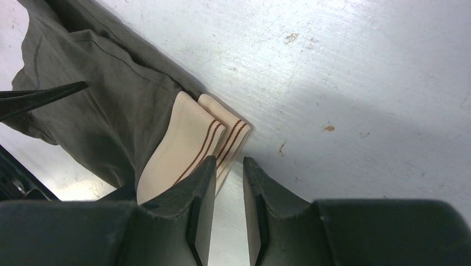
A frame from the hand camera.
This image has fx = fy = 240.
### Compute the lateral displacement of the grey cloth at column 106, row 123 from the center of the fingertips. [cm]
Left by 10.4cm

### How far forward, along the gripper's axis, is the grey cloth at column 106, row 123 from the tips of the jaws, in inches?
About 2.2in

